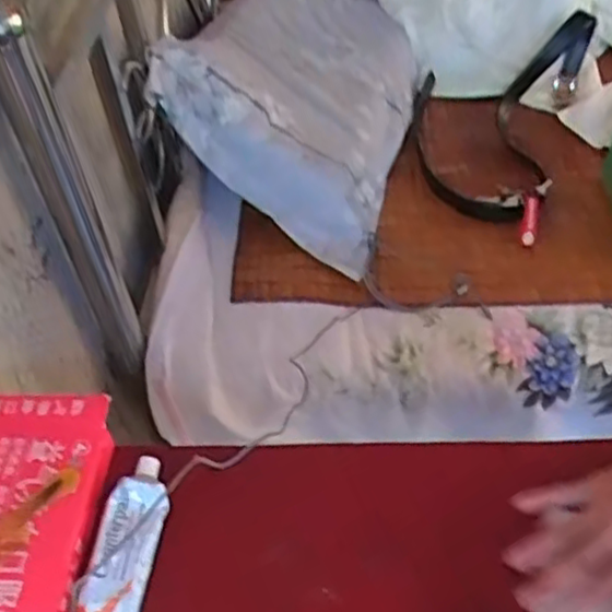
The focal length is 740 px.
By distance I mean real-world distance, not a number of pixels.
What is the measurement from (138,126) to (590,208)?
0.673 metres

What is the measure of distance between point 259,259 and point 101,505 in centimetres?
55.9

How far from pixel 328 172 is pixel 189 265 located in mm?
248

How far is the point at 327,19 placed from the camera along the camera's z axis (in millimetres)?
1387

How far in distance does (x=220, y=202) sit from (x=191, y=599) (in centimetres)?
73.0

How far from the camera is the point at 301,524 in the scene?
0.617 metres

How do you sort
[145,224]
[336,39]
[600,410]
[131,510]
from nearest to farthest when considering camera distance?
[131,510], [600,410], [145,224], [336,39]

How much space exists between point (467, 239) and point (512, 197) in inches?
4.55

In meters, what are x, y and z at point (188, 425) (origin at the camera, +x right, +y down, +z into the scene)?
(-0.163, 0.166, 1.021)

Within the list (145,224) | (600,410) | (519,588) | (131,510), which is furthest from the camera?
(145,224)

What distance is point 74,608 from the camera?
558mm

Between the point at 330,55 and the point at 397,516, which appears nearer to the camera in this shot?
the point at 397,516

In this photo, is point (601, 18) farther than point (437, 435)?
Yes

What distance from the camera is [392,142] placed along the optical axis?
49.51 inches

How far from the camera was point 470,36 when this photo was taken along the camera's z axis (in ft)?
4.409

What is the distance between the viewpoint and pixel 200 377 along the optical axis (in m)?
1.011

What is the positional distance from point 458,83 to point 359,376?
24.77 inches

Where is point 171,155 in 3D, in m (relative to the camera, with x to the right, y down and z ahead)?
(-0.210, -0.234, 1.177)

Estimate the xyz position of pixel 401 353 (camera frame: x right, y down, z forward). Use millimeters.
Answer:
(129, 64, 987)

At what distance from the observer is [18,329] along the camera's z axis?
0.814m

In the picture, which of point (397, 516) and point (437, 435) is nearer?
point (397, 516)

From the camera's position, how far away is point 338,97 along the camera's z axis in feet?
4.061

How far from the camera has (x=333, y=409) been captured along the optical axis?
3.267 ft
